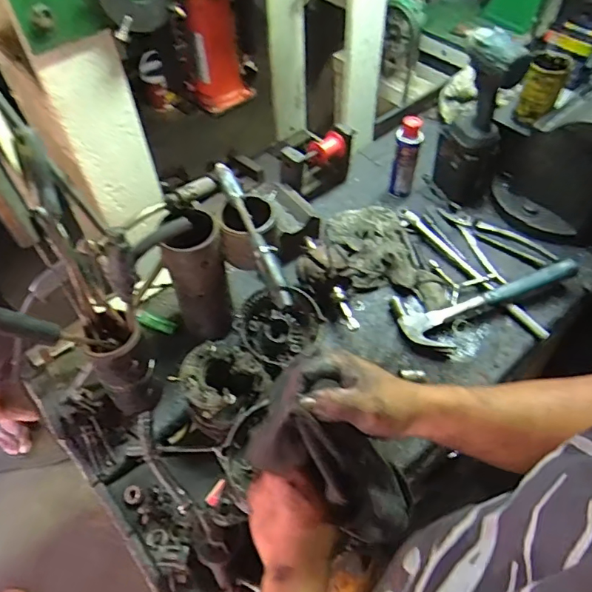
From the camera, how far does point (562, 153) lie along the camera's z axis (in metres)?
0.863

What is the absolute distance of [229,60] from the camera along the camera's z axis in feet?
3.558

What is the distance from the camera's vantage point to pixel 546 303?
35.48 inches

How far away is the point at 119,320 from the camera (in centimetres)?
69.8

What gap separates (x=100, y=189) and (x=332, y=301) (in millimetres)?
479

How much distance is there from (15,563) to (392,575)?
144.6 cm

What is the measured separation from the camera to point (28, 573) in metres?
1.411

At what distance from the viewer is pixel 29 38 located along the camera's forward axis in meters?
0.687

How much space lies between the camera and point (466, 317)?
0.865 meters

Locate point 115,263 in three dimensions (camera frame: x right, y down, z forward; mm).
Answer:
(-221, -39, 603)

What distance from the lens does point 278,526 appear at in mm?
484

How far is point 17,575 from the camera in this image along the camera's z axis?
55.35 inches

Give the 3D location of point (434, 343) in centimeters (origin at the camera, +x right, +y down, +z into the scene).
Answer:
(23.5, 8.1, 84.1)

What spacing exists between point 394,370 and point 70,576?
1.204 m

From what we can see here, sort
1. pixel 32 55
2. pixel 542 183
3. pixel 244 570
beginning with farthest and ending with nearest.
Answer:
pixel 542 183 → pixel 32 55 → pixel 244 570

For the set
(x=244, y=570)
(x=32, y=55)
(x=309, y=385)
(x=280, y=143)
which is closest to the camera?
(x=309, y=385)

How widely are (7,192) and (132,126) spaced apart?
0.378 m

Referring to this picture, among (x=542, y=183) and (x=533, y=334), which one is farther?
(x=542, y=183)

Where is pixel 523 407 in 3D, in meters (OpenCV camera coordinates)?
(0.214, 0.105, 0.466)

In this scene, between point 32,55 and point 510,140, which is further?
point 510,140

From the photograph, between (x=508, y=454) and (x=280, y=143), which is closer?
(x=508, y=454)

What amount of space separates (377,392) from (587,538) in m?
0.195

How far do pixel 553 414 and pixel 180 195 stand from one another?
54.9 cm
